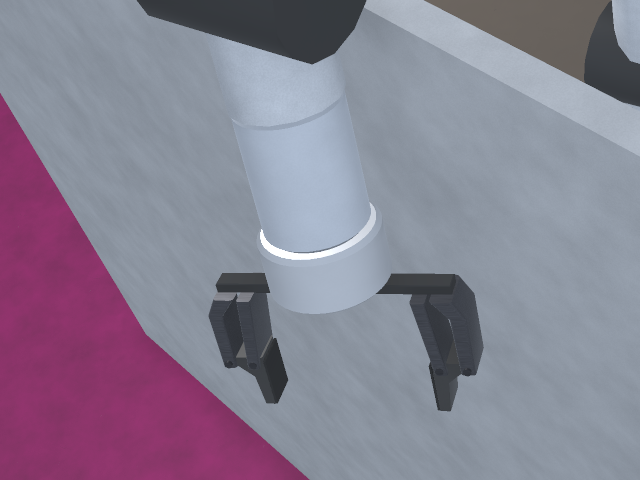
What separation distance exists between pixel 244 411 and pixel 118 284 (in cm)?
25.0

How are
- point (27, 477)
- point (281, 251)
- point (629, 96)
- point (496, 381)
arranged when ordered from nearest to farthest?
point (281, 251) < point (496, 381) < point (629, 96) < point (27, 477)

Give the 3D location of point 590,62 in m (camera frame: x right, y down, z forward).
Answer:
(0.202, -0.132, 0.938)

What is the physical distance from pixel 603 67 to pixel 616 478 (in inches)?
12.37

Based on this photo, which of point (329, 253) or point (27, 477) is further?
point (27, 477)

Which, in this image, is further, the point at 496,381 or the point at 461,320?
the point at 496,381

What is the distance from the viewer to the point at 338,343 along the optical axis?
42.01 inches

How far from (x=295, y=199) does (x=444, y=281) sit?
0.09 metres

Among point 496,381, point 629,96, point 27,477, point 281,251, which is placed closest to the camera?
point 281,251

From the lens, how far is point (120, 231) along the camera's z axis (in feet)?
4.76

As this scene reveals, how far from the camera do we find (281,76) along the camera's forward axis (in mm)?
564

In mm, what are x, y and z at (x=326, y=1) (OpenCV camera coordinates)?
(3, -104, 549)

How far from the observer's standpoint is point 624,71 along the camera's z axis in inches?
36.39

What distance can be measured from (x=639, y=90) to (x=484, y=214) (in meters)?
0.31

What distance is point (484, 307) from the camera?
0.76 m

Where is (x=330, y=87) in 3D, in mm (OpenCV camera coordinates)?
(5, -70, 581)

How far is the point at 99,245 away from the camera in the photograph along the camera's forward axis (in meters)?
1.61

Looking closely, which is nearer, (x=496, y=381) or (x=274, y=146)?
(x=274, y=146)

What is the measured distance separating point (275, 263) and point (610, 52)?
1.349ft

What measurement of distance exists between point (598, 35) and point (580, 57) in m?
0.17

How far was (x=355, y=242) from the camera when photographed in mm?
622

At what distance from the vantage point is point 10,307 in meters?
1.91

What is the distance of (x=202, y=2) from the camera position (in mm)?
542
